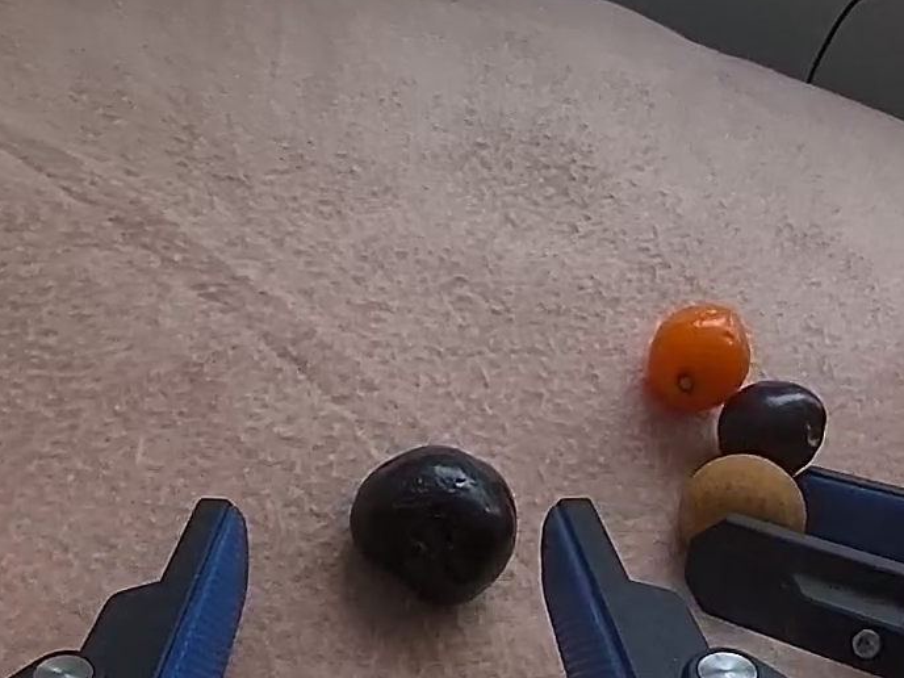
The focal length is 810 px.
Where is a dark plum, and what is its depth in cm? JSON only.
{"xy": [435, 523], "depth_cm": 12.6}
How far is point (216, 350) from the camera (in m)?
0.15
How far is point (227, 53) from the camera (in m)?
0.22
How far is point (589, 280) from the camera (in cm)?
20.0
